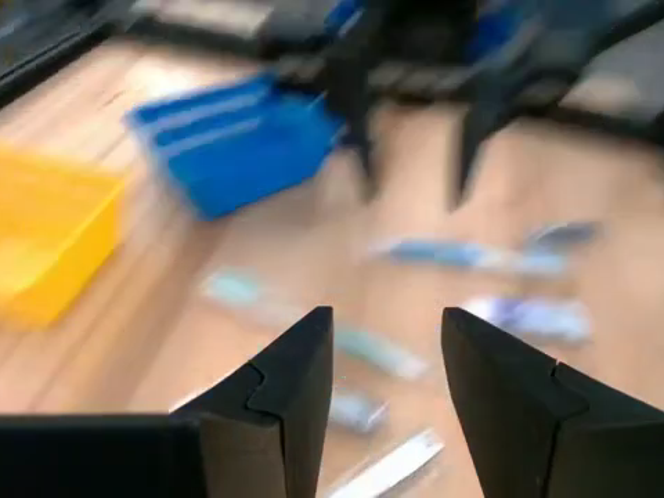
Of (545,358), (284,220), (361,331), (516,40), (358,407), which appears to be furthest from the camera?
(284,220)

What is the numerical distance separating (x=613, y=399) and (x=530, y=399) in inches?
0.44

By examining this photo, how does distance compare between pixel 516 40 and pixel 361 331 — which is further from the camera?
pixel 361 331

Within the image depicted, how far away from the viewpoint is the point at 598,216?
17.48 inches

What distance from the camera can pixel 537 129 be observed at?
55.4 cm

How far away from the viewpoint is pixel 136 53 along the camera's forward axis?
0.580m

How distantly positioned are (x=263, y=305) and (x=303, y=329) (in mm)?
241

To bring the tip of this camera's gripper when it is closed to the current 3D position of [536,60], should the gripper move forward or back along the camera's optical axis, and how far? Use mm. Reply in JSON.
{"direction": "forward", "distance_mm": 130}

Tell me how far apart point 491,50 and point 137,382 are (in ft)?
0.952

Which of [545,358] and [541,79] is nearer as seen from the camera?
[545,358]

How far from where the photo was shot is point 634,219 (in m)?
0.447

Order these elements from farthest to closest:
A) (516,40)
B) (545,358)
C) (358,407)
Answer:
1. (358,407)
2. (516,40)
3. (545,358)

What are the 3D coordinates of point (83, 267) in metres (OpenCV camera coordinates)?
(-0.168, 0.013, 0.309)

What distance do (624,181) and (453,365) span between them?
512 mm

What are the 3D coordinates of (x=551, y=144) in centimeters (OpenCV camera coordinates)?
(26.6, -12.6, 53.1)

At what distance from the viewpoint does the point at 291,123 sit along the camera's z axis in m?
0.457

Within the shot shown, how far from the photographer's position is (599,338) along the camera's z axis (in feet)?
1.104

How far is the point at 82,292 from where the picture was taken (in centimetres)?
32.1

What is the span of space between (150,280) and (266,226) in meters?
0.102

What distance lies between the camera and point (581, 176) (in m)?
0.492

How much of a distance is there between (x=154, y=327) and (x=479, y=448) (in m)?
0.269

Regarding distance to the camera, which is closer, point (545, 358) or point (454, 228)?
point (545, 358)

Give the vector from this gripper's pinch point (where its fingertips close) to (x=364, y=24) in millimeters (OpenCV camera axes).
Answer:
(4, -144, 137)

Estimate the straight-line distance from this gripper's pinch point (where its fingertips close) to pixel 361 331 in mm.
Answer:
216

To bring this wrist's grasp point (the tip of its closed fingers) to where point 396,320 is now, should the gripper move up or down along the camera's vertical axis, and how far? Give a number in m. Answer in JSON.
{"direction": "down", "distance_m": 0.033}

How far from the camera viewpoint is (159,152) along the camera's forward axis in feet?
1.240

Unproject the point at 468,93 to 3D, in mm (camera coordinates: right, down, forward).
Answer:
(78, -89, 252)
